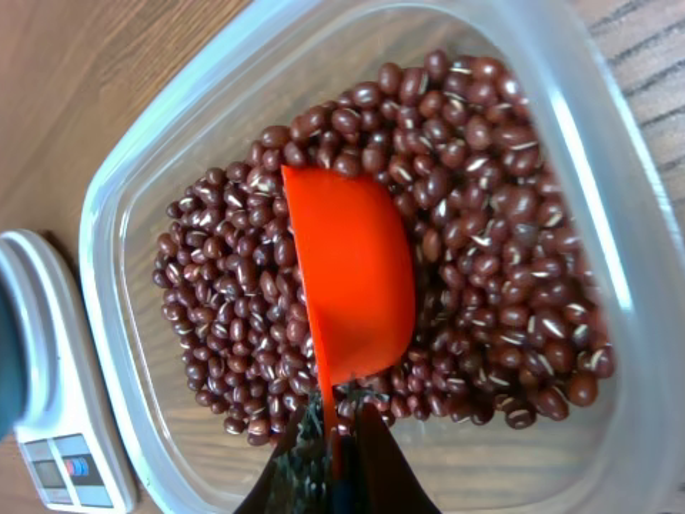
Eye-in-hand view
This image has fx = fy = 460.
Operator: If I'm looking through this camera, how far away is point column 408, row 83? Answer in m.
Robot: 0.108 metres
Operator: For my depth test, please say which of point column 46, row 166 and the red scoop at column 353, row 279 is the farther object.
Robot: point column 46, row 166
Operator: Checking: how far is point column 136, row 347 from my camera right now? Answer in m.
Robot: 0.295 metres
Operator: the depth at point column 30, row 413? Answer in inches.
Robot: 12.7 inches
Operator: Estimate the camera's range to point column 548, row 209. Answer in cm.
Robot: 9.5 centimetres
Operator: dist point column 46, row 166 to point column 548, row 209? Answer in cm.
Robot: 37.2 centimetres
